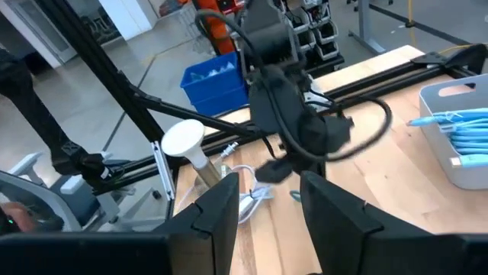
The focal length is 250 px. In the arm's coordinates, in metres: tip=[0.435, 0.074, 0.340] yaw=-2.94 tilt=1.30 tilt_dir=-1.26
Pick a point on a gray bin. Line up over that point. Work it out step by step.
Gray bin: at (468, 178)
Spot straight below the gripper: below the image
Error right in the image ≈ 0.229 m
Error up in the image ≈ 0.179 m
Image right, in the arm's axes = (cos(yaw), sin(yaw)) = (cos(-2.94), sin(-2.94)) = (-0.980, -0.200)
Image up, in the arm's axes = (-sin(yaw), cos(yaw)) = (0.200, -0.980)
Move = error right · image right + error up · image up = 0.229 · (-0.980, -0.200) + 0.179 · (0.200, -0.980) = (-0.189, -0.221) m
New position = tip + move = (0.435, 0.074) + (-0.189, -0.221) = (0.246, -0.147) m
Length of the move = √((-0.189)² + (-0.221)²) = 0.291 m
Lined up to begin with (within 0.02 m)? 0.291 ≥ 0.02, so no
